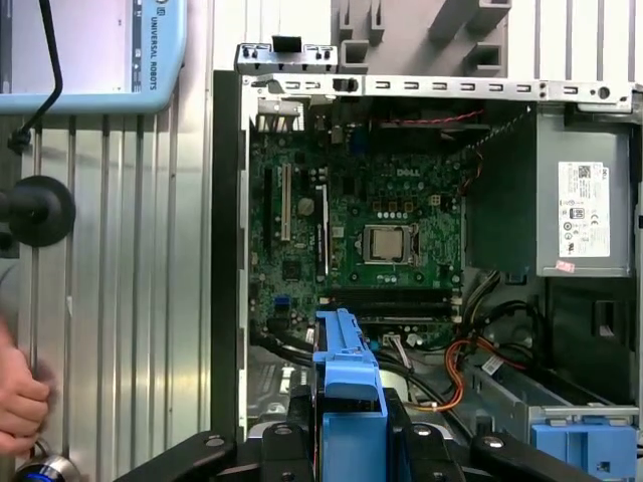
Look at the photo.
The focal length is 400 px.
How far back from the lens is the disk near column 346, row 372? Roughly 5.3 in.
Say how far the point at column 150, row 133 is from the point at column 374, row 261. Roughly 12.0 in.
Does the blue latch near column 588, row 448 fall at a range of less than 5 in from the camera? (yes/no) No.
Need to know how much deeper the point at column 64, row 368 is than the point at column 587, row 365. Roughly 2.6 in.
